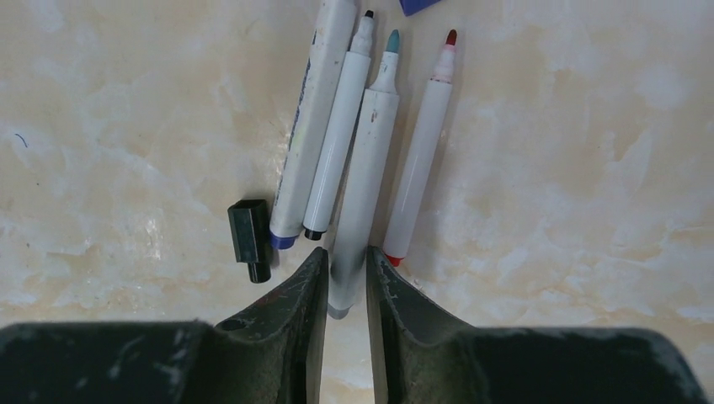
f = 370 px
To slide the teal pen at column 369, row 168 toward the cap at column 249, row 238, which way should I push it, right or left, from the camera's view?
left

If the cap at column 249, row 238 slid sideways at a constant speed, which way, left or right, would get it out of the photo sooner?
left

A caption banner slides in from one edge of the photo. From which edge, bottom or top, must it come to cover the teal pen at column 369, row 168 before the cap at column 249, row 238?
top

